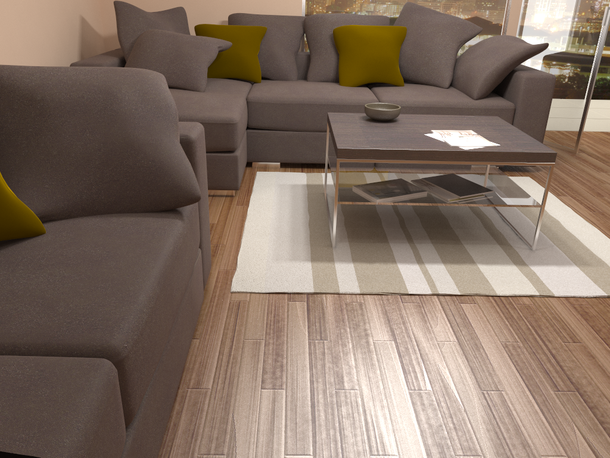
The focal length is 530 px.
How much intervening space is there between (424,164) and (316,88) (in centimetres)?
120

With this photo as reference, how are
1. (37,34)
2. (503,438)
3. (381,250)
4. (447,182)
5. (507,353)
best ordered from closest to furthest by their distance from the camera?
(503,438) → (507,353) → (381,250) → (447,182) → (37,34)

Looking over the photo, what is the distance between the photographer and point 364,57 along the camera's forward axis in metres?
4.29

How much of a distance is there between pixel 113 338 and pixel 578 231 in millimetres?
2857

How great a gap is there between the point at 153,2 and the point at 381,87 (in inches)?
91.5

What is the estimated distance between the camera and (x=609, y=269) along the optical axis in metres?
2.71

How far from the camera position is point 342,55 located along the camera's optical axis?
4364 millimetres

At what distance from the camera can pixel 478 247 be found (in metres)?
2.91

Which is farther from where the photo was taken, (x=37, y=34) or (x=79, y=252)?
(x=37, y=34)

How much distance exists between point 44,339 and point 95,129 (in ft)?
2.74

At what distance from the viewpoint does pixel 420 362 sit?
1996 mm

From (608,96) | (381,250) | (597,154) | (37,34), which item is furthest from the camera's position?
(608,96)

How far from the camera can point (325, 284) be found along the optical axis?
250 cm

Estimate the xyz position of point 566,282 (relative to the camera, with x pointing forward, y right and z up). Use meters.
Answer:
(2.56, 1.27, -0.26)

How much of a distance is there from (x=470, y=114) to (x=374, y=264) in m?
1.87

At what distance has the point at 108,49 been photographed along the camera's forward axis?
5108 millimetres

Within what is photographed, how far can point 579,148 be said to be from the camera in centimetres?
494

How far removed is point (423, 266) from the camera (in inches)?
106

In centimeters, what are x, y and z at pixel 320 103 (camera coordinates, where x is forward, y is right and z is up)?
(391, 12, 93)

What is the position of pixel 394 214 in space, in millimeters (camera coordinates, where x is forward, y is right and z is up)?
(3309, 558, 91)

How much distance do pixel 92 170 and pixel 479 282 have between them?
1798 mm

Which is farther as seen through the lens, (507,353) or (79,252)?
(507,353)
